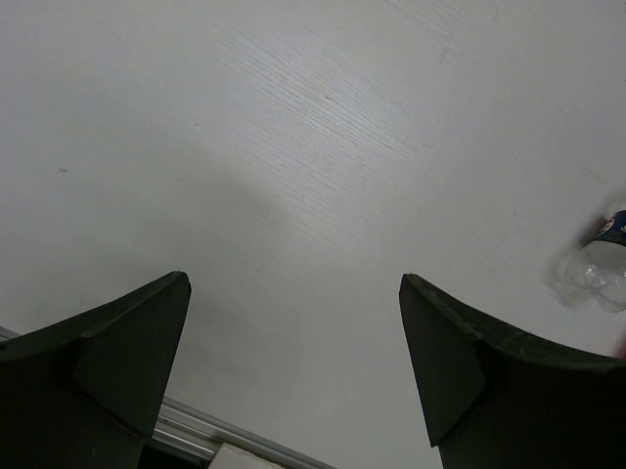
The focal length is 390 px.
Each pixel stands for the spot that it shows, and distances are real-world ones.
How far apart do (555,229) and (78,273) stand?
43.8cm

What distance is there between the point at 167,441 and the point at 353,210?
264 millimetres

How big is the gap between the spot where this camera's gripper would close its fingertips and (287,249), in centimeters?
18.4

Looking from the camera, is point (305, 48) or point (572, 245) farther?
point (572, 245)

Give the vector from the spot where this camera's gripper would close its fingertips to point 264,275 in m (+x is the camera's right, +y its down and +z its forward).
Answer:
(-0.030, 0.015, 0.183)

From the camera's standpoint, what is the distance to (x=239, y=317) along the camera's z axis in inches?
13.15

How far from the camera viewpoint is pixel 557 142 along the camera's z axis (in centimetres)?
36.4

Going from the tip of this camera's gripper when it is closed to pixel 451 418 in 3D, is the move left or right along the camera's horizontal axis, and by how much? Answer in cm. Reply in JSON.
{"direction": "right", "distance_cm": 4.2}

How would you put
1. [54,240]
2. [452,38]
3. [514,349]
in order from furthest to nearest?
1. [452,38]
2. [54,240]
3. [514,349]

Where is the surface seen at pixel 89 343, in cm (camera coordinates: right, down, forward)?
(-4.8, 2.4, 8.5)

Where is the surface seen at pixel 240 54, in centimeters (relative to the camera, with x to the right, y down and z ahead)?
(-5.2, -14.6, 30.2)

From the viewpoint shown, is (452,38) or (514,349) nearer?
(514,349)

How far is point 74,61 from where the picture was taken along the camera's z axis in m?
0.282

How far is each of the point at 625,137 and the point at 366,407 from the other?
14.55 inches

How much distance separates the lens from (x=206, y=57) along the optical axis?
298 millimetres

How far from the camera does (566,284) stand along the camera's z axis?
0.391 meters

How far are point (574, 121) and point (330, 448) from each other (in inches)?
15.49

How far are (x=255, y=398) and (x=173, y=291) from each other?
247 millimetres

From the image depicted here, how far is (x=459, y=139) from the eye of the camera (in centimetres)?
34.6

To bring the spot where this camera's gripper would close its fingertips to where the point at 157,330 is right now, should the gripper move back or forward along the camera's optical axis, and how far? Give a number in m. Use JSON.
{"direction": "back", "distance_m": 0.027}

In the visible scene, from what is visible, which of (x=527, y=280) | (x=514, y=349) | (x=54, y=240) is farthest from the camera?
(x=527, y=280)

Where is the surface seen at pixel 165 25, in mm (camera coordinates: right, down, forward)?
(-107, -162, 290)

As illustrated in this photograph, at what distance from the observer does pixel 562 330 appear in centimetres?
39.8

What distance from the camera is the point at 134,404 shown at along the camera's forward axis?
0.107 meters

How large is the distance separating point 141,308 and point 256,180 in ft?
0.720

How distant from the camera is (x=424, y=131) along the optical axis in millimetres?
339

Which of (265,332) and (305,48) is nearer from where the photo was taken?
(305,48)
